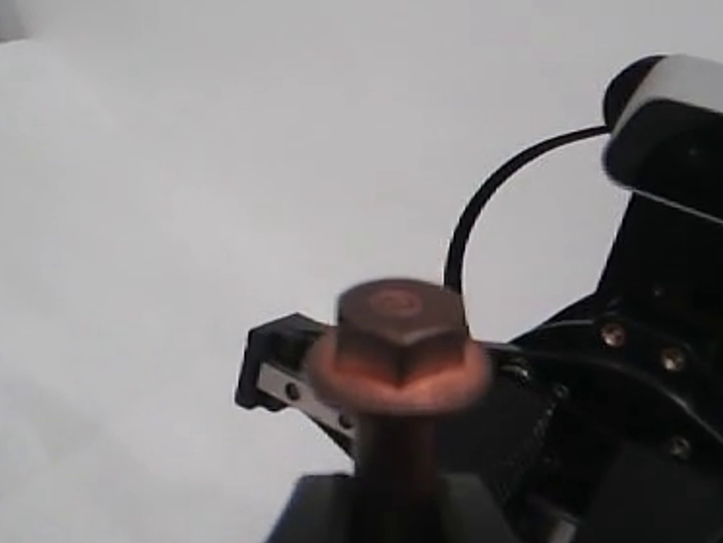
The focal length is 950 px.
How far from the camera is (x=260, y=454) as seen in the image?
1.847ft

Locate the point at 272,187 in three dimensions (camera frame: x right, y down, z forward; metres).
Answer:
(-0.072, -0.068, 0.776)

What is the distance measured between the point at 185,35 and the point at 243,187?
0.418 ft

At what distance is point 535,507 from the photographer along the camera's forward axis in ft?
0.570

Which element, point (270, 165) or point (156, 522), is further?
point (270, 165)

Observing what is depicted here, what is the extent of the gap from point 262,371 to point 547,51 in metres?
0.536

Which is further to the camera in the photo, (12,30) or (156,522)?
(12,30)

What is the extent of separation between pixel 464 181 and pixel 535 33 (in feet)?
0.393

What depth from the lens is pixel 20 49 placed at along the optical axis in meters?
0.798

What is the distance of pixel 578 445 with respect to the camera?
0.591ft

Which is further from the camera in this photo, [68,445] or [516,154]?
[516,154]

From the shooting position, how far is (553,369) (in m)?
0.185

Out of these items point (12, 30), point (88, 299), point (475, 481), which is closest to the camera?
point (475, 481)

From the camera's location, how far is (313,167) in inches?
30.07

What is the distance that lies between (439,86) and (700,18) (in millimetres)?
190

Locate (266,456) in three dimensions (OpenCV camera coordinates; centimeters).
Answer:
(-5.6, 11.0, 56.6)

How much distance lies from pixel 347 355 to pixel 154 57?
72.6 cm

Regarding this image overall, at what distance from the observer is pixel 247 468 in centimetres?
54.4

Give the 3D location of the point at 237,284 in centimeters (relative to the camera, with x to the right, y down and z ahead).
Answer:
(-9.4, 1.0, 72.7)

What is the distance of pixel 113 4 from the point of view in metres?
0.780

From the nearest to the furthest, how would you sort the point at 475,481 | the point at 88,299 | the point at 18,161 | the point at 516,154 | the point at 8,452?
the point at 475,481, the point at 8,452, the point at 88,299, the point at 18,161, the point at 516,154

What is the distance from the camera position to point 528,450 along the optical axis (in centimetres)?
16.8

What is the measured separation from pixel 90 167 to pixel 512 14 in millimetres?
332
